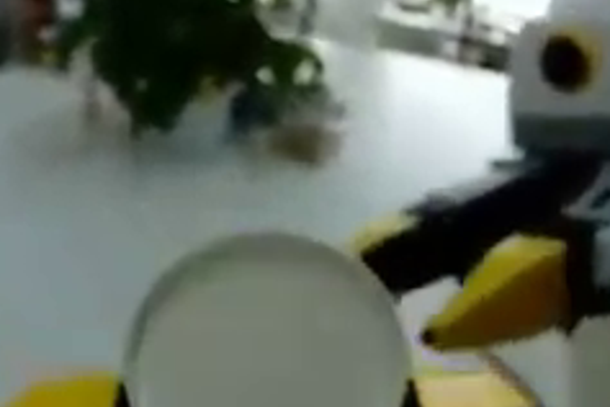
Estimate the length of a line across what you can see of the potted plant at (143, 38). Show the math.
Physical size: about 32.5 cm
Opposite edges: (54, 47), (267, 27)
Apparent size = sqrt((267 - 54)^2 + (47 - 27)^2) = 214 px
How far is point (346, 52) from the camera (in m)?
1.847
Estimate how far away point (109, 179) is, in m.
0.739
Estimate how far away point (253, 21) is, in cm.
77.4
